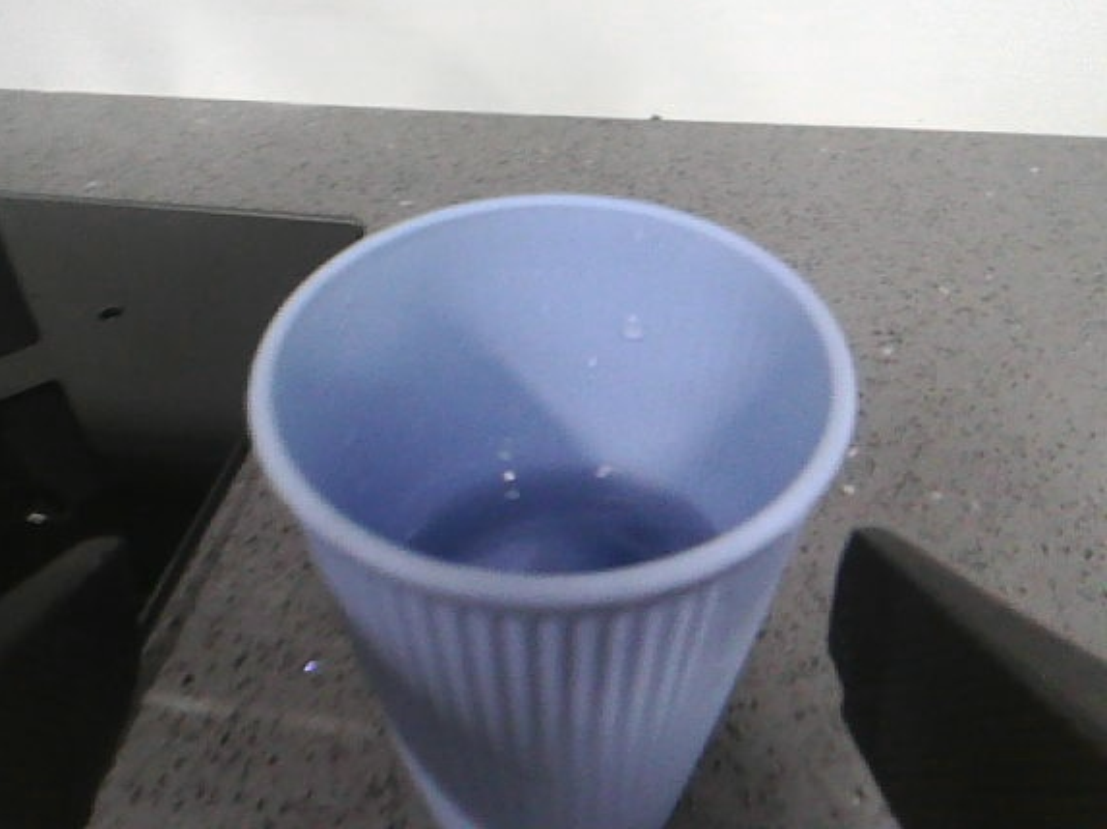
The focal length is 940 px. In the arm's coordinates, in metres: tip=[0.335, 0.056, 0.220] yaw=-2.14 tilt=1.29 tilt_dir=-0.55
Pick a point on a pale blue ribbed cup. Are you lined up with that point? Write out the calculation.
Pale blue ribbed cup: pixel (524, 341)
Spot straight below the gripper: (518, 740)
Error right in the picture ≈ 0.005 m
Error up in the picture ≈ 0.053 m
Picture right, in the arm's axes = (cos(yaw), sin(yaw)) = (cos(-2.14), sin(-2.14)) = (-0.539, -0.842)
Picture up, in the arm's axes = (-sin(yaw), cos(yaw)) = (0.842, -0.539)
Move = error right * picture right + error up * picture up = 0.005 * (-0.539, -0.842) + 0.053 * (0.842, -0.539) = (0.042, -0.033) m
Goal = tip + move = (0.335, 0.056) + (0.042, -0.033) = (0.377, 0.023) m
Length of the move = sqrt(0.042^2 + (-0.033)^2) = 0.053 m
Lined up (within 0.02 m)? 0.053 >= 0.02, so no
